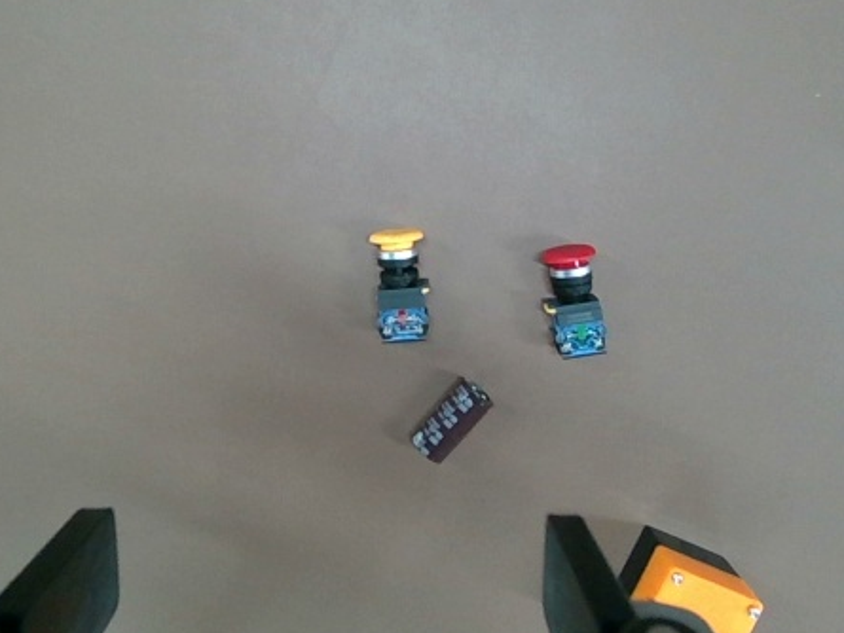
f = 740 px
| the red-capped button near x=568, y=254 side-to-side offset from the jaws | 144 mm to the right |
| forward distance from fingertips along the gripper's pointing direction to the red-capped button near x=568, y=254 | 365 mm |
